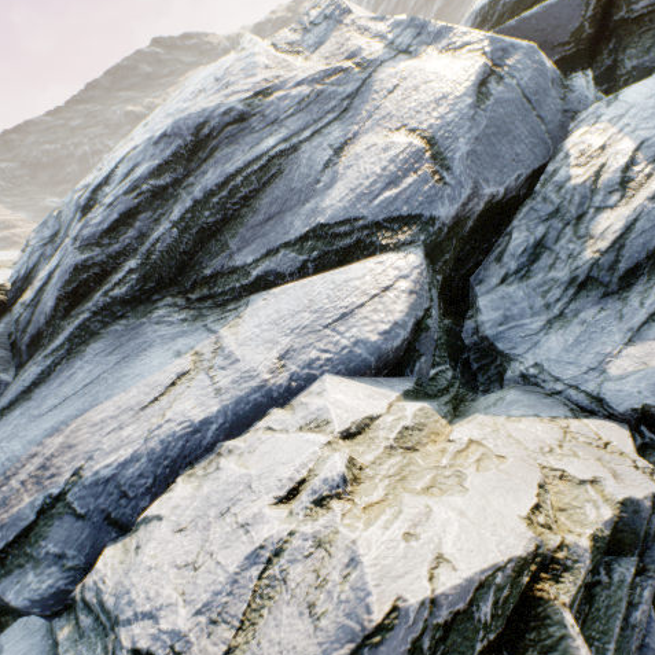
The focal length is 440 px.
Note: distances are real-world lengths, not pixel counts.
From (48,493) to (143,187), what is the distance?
275 inches

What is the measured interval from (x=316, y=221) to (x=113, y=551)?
18.9 feet

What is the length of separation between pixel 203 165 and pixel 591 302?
824 cm

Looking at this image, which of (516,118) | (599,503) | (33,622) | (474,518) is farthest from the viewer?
(516,118)

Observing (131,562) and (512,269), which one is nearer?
(131,562)

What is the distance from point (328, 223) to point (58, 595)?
6487mm

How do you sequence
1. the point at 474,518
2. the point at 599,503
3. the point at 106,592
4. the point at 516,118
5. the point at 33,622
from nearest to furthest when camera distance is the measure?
the point at 474,518 < the point at 599,503 < the point at 106,592 < the point at 33,622 < the point at 516,118

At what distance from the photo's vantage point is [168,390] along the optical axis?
6430mm

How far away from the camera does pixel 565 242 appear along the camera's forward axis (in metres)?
6.79

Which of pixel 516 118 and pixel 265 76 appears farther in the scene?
pixel 265 76

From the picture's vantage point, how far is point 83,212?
11289mm

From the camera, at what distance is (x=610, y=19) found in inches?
447

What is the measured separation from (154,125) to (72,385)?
7.62 metres

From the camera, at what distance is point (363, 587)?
2.24 meters

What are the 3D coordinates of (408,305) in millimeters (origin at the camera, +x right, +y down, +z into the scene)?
(997, -248, 5446)

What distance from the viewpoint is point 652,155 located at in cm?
649

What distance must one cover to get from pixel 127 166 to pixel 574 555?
1212 cm

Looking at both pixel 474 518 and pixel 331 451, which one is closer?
pixel 474 518

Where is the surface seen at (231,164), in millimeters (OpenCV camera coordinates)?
(-2048, -3433, 9704)

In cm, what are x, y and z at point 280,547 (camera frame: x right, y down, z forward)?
(-32, 153, 292)

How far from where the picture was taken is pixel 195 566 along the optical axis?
3347 millimetres

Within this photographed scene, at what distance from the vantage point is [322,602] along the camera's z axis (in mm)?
2429

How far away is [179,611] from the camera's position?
3.04m
